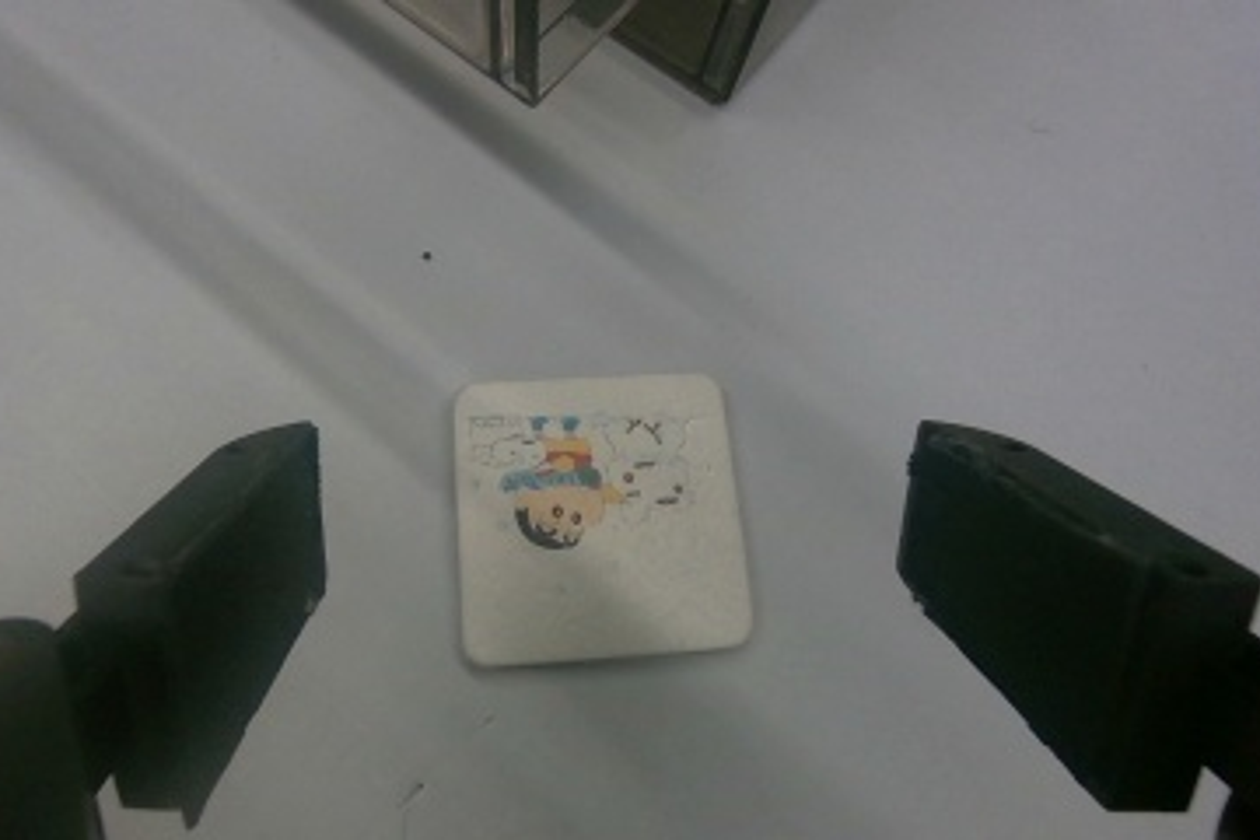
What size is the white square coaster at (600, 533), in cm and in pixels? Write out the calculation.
True size ≈ 5.8 cm
Edges: (595, 378), (609, 657)
Apparent size = √((609 − 595)² + (657 − 378)²) = 279 px
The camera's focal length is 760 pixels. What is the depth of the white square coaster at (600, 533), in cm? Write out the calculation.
Depth = focal length × true size ÷ apparent size = 760 × 5.8 ÷ 279 = 15.8 cm
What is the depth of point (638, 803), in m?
0.14
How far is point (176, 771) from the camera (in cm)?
6.3
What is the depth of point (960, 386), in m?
0.17
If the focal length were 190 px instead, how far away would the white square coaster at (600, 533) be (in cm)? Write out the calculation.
Depth = focal length × true size ÷ apparent size = 190 × 5.8 ÷ 279 = 3.9 cm
